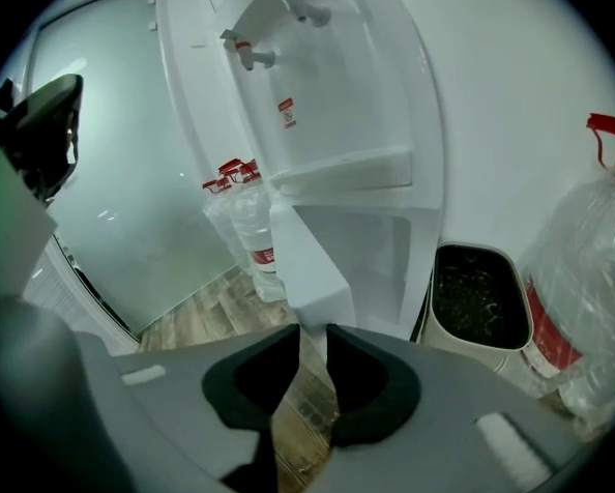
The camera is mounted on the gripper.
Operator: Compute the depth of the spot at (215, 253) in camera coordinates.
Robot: Approximately 85.4 cm.
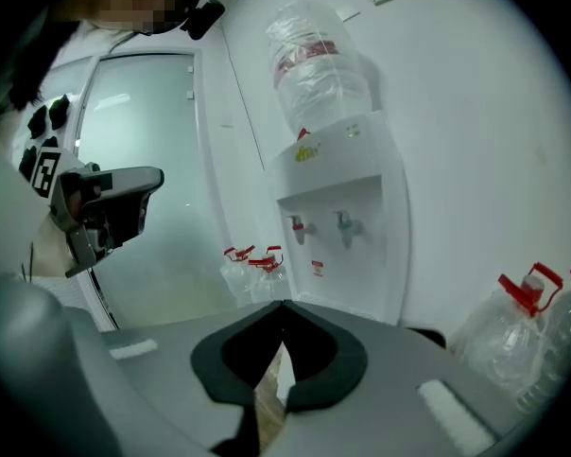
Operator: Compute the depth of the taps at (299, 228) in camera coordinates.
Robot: Approximately 31.5 cm.
